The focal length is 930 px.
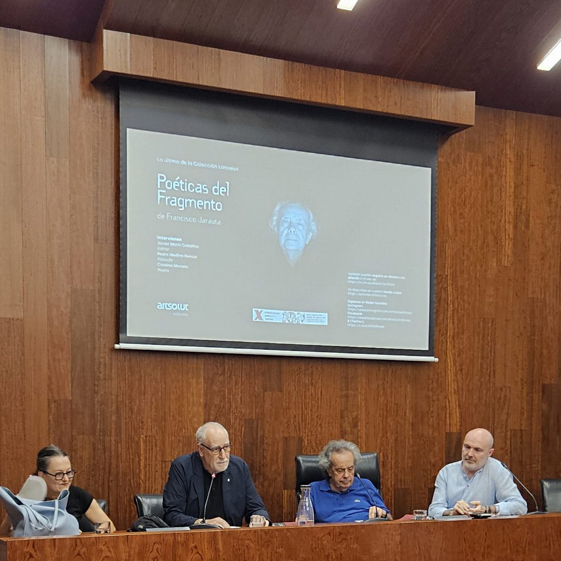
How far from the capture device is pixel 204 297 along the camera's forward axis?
17.4ft

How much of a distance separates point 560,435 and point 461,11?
292cm

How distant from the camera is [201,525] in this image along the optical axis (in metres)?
3.53

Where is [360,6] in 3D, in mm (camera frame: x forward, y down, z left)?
(5196, -1536, -449)

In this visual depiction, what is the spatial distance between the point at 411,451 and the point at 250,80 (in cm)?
250

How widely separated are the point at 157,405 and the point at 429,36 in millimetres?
2696

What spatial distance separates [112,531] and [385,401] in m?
2.76

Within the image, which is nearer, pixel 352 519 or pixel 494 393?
pixel 352 519

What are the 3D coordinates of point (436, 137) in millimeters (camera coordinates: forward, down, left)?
(6042, -935, -1015)

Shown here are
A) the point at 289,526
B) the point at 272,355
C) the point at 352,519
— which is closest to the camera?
the point at 289,526

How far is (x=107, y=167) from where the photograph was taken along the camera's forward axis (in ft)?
16.9

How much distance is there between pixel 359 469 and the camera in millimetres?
5006

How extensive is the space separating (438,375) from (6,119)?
3.07 m

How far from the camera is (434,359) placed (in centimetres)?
593

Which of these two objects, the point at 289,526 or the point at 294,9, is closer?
the point at 289,526

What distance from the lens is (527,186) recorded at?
21.0 feet

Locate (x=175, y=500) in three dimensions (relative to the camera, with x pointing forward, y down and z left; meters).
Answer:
(4.40, 1.04, 0.50)

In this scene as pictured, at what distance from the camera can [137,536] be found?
3.27 metres

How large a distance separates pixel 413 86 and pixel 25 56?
235 centimetres

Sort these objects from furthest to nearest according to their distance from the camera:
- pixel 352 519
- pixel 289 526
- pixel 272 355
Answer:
pixel 272 355
pixel 352 519
pixel 289 526

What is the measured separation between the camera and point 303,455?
5.03 m

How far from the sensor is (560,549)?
4.02 metres
